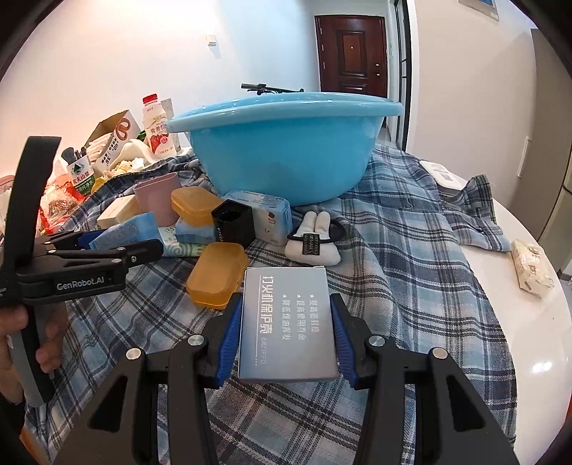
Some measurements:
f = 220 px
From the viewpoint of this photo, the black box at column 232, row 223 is 18.1 centimetres away.
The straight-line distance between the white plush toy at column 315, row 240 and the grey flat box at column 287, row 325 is 9.0 centimetres.
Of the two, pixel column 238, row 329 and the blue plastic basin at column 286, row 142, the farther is the blue plastic basin at column 286, row 142.
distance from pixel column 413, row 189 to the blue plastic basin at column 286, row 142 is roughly 18.2 centimetres
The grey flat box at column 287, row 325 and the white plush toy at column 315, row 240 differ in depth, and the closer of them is the grey flat box.
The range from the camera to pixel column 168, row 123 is 17.3 centimetres.
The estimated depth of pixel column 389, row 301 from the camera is 13.2 centimetres.
